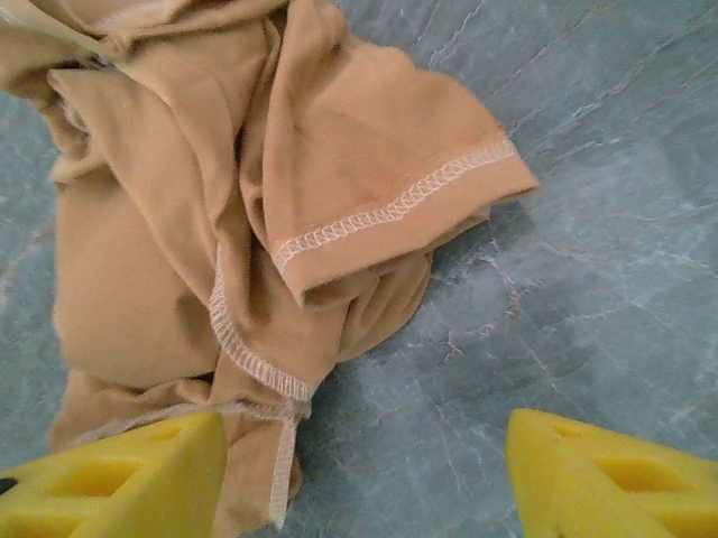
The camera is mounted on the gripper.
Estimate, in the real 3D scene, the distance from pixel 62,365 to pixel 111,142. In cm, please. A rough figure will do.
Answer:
About 18 centimetres.
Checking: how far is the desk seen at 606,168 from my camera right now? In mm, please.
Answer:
The depth is 170 millimetres.
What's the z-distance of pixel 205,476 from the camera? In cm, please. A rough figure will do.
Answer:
Close to 8 centimetres.
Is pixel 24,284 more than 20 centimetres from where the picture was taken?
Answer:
yep
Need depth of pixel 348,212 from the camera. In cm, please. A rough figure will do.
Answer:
About 14 centimetres.
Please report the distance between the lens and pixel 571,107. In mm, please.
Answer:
176 millimetres, roughly.
